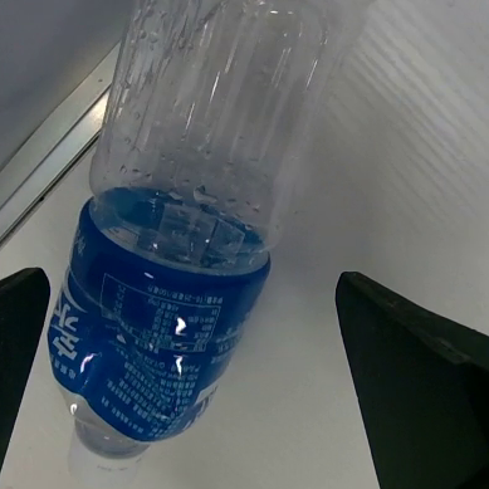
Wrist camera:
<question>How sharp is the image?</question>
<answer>It is somewhat soft, with the bottle's cap end blending into the pale surface.</answer>
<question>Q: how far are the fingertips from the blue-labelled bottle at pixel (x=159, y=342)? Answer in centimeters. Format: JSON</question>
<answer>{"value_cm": 2.1}</answer>
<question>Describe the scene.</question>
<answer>A clear plastic bottle with a blue label and white printing lies on a pale surface, with its cap end toward the bottom of the photo. Black gripper fingers show at the left and right edges. A shiny metallic strip runs along the upper left, beside a grey area.</answer>
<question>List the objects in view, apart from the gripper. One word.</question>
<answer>Bottle</answer>
